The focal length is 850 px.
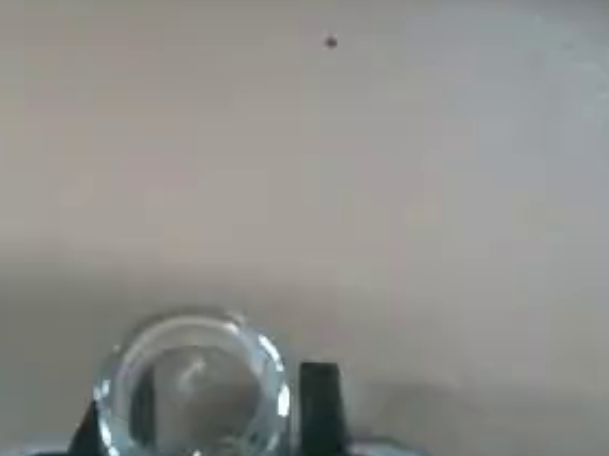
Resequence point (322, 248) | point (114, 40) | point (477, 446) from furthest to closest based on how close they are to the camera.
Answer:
point (114, 40) → point (322, 248) → point (477, 446)

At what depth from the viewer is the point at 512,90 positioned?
0.707ft

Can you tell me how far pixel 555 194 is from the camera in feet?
0.66

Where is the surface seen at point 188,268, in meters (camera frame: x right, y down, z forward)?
(-0.026, 0.009, 0.191)

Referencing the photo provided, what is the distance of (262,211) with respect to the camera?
19.8 centimetres

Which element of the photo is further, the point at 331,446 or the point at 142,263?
the point at 142,263

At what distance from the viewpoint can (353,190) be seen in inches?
7.92

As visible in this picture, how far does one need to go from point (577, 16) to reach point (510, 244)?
75 millimetres

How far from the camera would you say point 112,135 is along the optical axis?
0.21m

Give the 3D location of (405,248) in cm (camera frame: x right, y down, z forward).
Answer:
(2.3, 0.4, 19.4)

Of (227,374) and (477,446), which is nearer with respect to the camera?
(227,374)

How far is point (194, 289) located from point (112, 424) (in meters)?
0.07

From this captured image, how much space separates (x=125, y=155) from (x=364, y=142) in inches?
2.32

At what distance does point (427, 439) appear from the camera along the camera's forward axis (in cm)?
17.4

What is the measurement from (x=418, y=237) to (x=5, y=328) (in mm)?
94

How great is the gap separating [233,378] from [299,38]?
0.390 ft

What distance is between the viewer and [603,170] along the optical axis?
20.4 centimetres

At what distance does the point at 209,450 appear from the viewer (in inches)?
4.95

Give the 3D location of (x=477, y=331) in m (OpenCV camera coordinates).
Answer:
(0.037, 0.022, 0.185)

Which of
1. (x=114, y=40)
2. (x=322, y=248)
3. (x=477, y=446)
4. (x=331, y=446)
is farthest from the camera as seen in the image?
(x=114, y=40)

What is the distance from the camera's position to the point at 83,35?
0.22 meters

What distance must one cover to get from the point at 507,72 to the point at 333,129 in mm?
49

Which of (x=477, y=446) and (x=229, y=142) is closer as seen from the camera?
(x=477, y=446)
